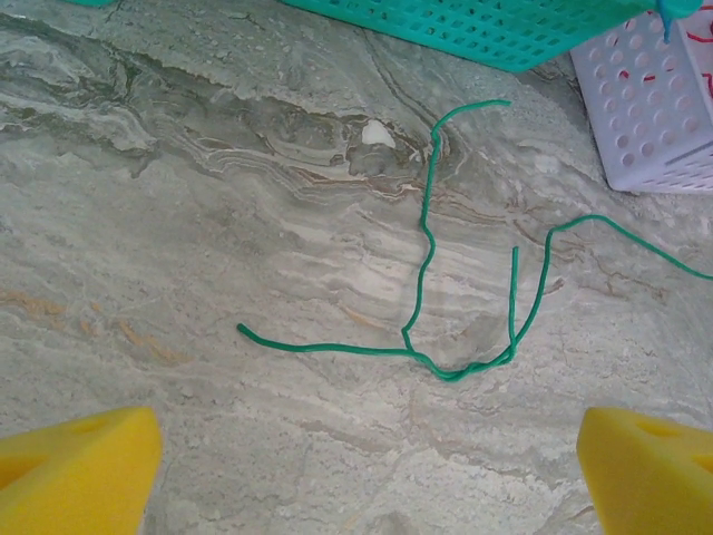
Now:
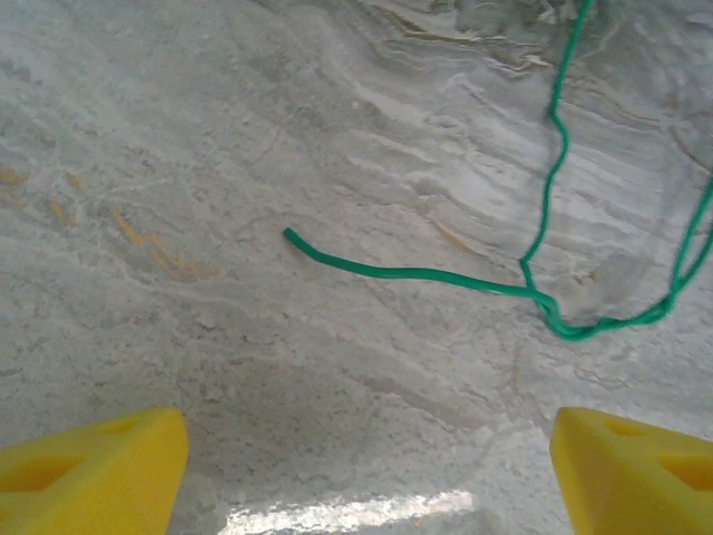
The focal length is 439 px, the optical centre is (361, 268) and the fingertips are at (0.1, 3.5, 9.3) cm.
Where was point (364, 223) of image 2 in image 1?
[292, 314]
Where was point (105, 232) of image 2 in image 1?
[116, 338]
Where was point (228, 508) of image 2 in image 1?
[208, 524]
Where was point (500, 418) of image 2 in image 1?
[403, 443]
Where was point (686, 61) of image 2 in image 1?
[521, 173]
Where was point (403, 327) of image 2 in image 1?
[326, 383]
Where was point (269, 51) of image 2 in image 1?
[220, 206]
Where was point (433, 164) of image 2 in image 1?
[339, 268]
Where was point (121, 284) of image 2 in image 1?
[128, 372]
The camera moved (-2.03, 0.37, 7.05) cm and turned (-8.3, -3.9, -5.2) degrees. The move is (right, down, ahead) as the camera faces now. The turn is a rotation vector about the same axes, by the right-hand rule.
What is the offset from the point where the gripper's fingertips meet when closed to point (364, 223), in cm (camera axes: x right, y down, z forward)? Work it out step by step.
Match in image 1: (292, 314)
Lens distortion: small
Corrected for the turn = (292, 314) rotated by (8.3, 3.9, 5.2) degrees = (322, 245)
Parallax in x = 322 - 364 = -42 px
Pixels from centre = 322 - 361 = -39 px
Depth = (focal length · move right - pixels from centre · move ahead) / parallax = (439 · (-2.03) - (-39) · 7.05) / (-42) = (-891.17 - (-274.95)) / (-42) = -616.22 / (-42) = 14.7 cm
Right of the camera = (x - centre x) · depth / focal length = (364 - 361) · 14.7 / 439 = 0.1 cm
Down from the camera = (y - centre y) · depth / focal length = (223 - 268) · 14.7 / 439 = -1.5 cm
From the fingertips = (right, down, depth) - fingertips = (0.1, -1.5, 14.7) - (0.1, 3.5, 9.3) = (0.0, -5.0, 5.4) cm
Between the fingers? no
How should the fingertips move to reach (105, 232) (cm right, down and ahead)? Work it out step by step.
Match in image 1: (116, 338)
Lens distortion: small
Corrected for the turn = (116, 338) rotated by (8.3, 3.9, 5.2) degrees = (153, 252)
Parallax in x = 153 - 105 = 48 px
Pixels from centre = 153 - 361 = -208 px
Depth = (focal length · move right - pixels from centre · move ahead) / parallax = (439 · (-2.03) - (-208) · 7.05) / 48 = (-891.17 - (-1466.4)) / 48 = 575.23 / 48 = 12.0 cm
Right of the camera = (x - centre x) · depth / focal length = (105 - 361) · 12.0 / 439 = -7.0 cm
Down from the camera = (y - centre y) · depth / focal length = (232 - 268) · 12.0 / 439 = -1.0 cm
From the fingertips = (right, down, depth) - fingertips = (-7.0, -1.0, 12.0) - (0.1, 3.5, 9.3) = (-7.1, -4.5, 2.7) cm
Between the fingers? no
